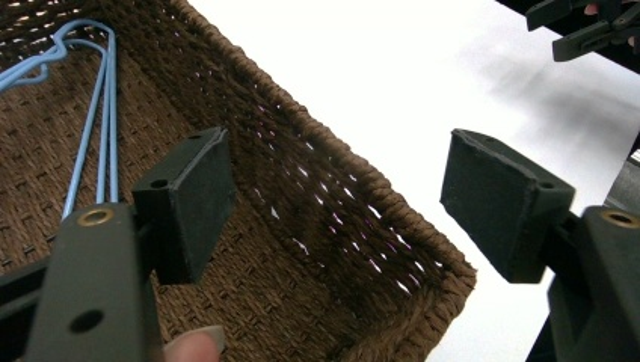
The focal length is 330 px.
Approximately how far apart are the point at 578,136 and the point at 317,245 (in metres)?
0.35

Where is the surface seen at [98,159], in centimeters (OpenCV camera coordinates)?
(-16.7, -1.7, 24.6)

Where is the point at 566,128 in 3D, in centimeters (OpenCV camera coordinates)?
(28.2, -6.0, 37.1)

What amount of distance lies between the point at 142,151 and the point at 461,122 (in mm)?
305

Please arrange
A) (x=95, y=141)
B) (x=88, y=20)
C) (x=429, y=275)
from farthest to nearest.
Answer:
(x=88, y=20) > (x=95, y=141) > (x=429, y=275)

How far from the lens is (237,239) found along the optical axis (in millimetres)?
227

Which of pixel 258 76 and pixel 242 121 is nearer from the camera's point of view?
pixel 258 76

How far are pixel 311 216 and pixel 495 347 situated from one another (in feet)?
0.52

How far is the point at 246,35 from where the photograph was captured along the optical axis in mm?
369

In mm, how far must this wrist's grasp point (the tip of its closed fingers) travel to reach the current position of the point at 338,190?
43

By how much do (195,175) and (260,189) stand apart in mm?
146

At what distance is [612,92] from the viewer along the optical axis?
427 mm

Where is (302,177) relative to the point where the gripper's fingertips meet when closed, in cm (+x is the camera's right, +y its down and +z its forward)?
(-1.4, 0.3, 6.4)

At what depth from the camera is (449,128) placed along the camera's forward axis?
13.28 inches

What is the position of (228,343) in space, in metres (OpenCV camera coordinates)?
(-0.053, 0.095, 0.190)

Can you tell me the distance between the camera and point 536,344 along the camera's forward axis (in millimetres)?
230

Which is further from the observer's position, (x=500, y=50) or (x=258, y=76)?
(x=500, y=50)

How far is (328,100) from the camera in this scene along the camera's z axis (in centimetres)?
33.1

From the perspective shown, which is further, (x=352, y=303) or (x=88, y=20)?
(x=88, y=20)

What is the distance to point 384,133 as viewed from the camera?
1.041 ft

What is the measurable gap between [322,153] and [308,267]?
104 mm

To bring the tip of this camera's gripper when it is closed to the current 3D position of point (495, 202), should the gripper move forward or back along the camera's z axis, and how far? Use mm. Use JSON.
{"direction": "back", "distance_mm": 21}

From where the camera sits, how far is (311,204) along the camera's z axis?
0.18 m

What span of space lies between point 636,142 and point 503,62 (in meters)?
0.18

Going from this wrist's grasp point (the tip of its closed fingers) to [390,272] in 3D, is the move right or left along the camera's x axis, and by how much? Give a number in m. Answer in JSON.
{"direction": "right", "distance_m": 0.027}

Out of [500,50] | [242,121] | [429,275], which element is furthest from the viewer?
[500,50]

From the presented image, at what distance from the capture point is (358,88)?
350 millimetres
